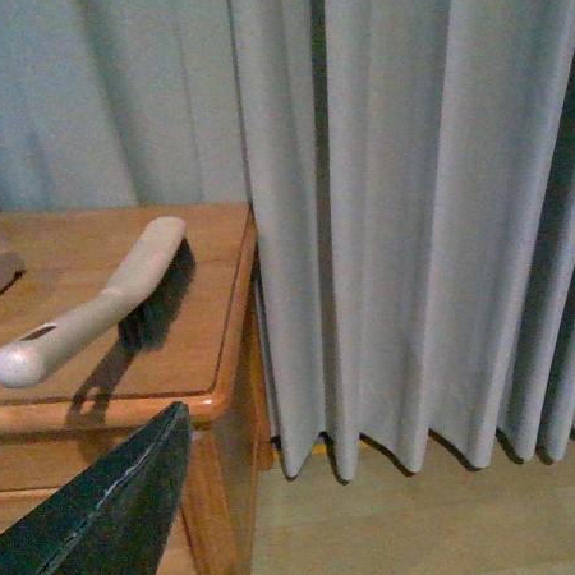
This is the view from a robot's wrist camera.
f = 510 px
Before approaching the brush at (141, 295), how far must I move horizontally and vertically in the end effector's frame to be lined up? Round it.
18 centimeters to the left; 12 centimeters down
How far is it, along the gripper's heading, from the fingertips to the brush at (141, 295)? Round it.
approx. 28 centimeters
